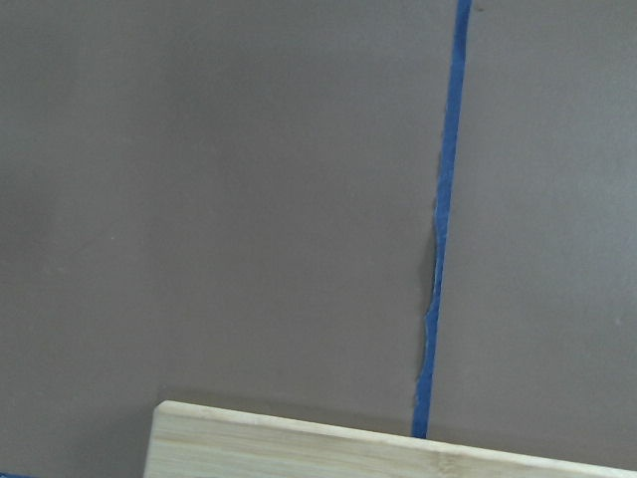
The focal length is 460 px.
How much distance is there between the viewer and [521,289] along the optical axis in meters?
0.31

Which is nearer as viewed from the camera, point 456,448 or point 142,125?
point 456,448

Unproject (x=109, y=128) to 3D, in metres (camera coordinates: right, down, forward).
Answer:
(-0.146, -0.076, 0.321)

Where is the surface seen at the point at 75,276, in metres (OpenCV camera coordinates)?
(-0.167, 0.027, 0.314)

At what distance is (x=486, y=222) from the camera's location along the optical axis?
31.2 cm

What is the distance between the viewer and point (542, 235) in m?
0.31

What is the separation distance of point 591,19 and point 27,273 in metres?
0.43

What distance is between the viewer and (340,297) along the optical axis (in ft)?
1.02

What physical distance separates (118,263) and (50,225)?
55 millimetres

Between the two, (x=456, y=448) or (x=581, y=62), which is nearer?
(x=456, y=448)

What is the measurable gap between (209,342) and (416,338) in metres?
0.14

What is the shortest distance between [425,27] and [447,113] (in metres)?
0.06

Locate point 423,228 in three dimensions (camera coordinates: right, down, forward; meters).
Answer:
(0.070, -0.006, 0.312)

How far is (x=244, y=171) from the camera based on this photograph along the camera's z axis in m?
0.32

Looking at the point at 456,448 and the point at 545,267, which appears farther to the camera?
the point at 545,267

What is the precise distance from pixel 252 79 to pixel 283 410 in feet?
0.75

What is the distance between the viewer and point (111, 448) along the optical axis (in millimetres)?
306

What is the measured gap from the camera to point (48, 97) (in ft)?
1.06

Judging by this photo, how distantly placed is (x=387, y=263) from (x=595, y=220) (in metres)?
0.14

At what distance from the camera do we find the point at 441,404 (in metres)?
0.30

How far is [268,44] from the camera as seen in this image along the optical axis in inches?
12.75
